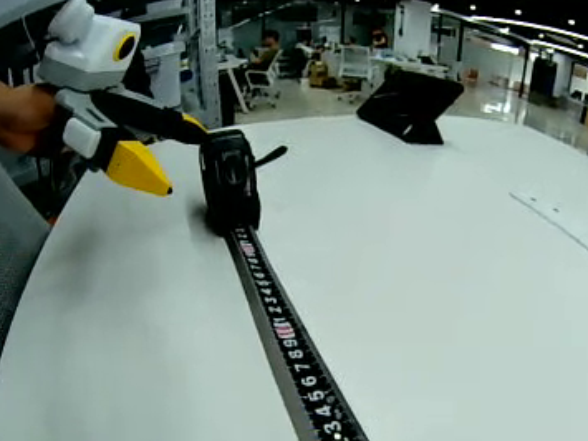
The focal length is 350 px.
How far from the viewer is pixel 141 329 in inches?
8.71

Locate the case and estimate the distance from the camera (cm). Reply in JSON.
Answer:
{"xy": [231, 179], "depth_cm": 30.2}

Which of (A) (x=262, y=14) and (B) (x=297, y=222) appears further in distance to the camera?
(A) (x=262, y=14)

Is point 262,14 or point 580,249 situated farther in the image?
point 262,14

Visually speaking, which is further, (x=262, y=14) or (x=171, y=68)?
(x=262, y=14)

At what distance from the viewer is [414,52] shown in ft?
17.05

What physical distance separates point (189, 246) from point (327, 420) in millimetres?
212

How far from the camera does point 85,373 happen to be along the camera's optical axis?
0.611 feet

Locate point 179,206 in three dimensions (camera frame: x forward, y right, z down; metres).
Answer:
(0.385, -0.129, -0.019)

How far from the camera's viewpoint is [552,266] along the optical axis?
26.8cm

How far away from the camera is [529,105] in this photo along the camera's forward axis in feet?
13.74

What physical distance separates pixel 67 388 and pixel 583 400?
1.118ft

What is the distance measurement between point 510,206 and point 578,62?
6.42 meters

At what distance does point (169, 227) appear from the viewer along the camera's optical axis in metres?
0.34

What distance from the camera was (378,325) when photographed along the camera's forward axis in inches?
8.52

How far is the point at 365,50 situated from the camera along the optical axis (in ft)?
15.84

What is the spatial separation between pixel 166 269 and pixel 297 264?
0.11m

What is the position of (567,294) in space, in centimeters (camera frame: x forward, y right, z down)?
(23.3, 23.8, 5.3)
